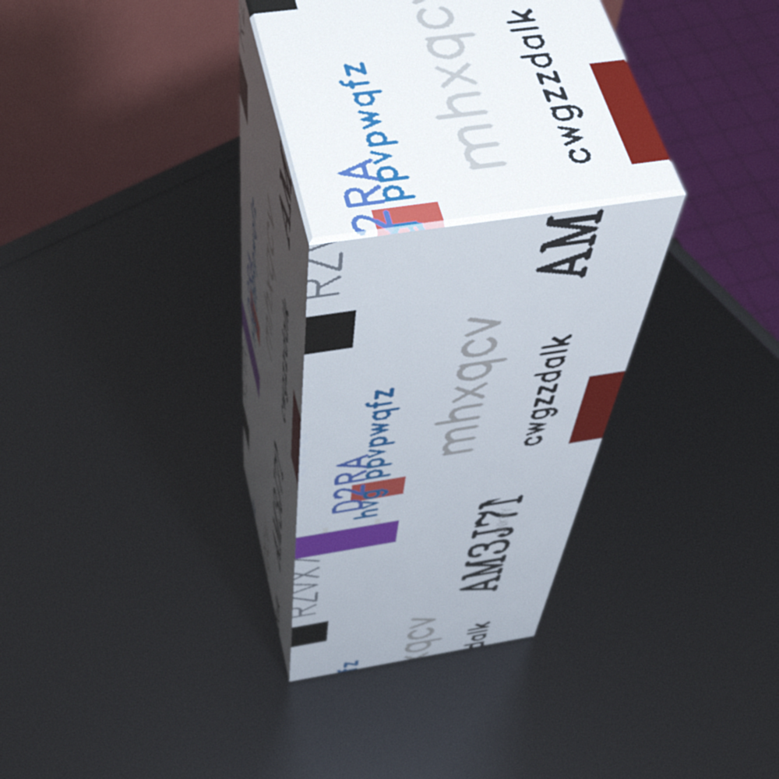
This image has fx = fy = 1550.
Quick one: depth of the surface at (364, 300)? A rough figure will do. -> 29 centimeters
If you stretched a string from the surface at (238, 396) straight to the box located at (433, 307), how long would it be? A rough figure will do. -> 19 centimeters
Give me the direct distance from the surface at (364, 300) to the surface at (317, 680). A rough figure will do. -> 17 centimeters
how far is the surface at (241, 569) from the surface at (128, 336) in real life
A rough figure will do. -> 9 centimeters
I need to know: is the box located at (433, 307) over 50 centimeters from the camera? -> nope
how far the surface at (722, 760) from the surface at (139, 564)
A rough figure will do. -> 17 centimeters
